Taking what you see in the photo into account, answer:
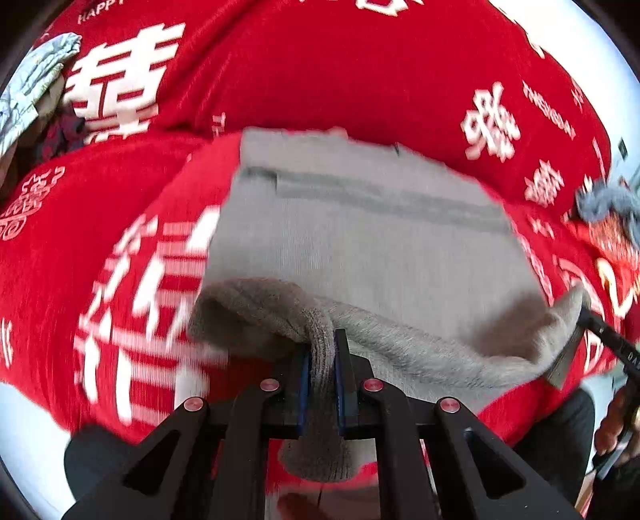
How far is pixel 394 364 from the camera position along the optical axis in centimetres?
13.2

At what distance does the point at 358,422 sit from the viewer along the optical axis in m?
0.06

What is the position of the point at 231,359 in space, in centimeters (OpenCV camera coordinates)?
(-6.3, 5.9, 15.5)

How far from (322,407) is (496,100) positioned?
0.65 m

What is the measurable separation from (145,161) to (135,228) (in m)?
0.17

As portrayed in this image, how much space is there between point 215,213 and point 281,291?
0.15 meters

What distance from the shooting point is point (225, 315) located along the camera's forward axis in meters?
0.14

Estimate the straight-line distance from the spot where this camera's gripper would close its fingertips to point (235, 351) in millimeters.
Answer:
61

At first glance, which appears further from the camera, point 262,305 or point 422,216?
point 422,216

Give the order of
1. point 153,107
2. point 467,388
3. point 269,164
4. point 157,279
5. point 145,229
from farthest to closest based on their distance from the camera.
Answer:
point 153,107 → point 269,164 → point 145,229 → point 157,279 → point 467,388

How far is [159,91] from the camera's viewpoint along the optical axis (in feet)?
0.99

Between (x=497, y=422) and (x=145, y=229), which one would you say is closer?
(x=497, y=422)

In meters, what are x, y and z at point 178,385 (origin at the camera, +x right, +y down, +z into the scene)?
(-0.100, 0.079, 0.139)

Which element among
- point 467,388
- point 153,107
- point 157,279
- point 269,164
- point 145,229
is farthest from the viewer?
point 153,107

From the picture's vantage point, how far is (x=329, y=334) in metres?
0.10

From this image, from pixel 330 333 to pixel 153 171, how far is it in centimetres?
36.9

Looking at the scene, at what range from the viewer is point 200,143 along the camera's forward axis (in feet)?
1.34

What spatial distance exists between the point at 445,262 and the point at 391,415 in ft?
0.70

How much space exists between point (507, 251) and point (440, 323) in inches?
7.89

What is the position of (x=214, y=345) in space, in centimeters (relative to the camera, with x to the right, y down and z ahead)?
(-7.1, 4.8, 14.8)

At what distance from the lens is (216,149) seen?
13.65 inches

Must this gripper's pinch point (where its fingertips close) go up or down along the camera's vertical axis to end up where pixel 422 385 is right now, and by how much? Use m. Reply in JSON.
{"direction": "down", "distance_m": 0.036}

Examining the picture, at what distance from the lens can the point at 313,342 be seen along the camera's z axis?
0.335 feet

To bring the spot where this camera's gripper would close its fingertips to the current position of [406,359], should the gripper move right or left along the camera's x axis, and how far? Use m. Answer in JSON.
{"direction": "right", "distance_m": 0.048}

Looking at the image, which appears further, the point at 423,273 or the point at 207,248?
the point at 423,273

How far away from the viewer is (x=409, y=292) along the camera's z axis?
206 mm

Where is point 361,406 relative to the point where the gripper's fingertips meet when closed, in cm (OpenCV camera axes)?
(1.3, 0.8, -6.0)
